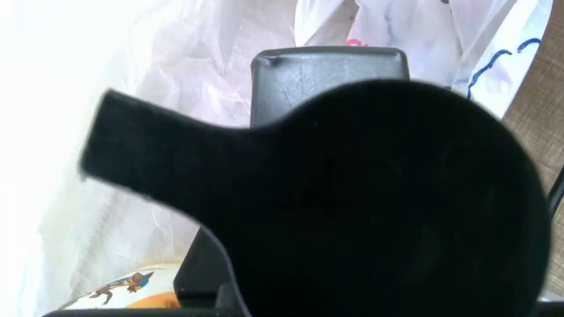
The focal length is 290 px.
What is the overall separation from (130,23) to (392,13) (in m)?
0.160

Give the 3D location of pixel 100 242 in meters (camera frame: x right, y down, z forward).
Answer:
(-0.106, 0.050, 0.167)

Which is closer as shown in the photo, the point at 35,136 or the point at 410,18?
the point at 410,18

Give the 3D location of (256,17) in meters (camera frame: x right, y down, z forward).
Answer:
(-0.015, -0.078, 0.161)

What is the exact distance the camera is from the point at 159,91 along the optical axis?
17.4cm

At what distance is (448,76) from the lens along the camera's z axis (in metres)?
0.124

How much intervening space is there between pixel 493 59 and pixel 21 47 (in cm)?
27.2

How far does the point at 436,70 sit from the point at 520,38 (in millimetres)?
36

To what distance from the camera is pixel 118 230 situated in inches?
6.40

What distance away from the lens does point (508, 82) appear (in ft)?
0.309

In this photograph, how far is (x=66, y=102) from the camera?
18.5cm

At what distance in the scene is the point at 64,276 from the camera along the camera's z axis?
17.0 cm

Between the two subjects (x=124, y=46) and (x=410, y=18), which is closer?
(x=410, y=18)

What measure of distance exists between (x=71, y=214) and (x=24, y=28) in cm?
13.5

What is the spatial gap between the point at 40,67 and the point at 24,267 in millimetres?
129

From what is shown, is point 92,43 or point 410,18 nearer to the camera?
point 410,18

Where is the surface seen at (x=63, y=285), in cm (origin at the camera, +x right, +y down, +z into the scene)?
(-12.9, 7.6, 16.9)

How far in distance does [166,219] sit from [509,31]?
6.87 inches

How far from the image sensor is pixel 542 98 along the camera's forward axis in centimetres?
14.0

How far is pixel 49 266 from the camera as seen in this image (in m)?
0.172

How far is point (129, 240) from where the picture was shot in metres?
0.160
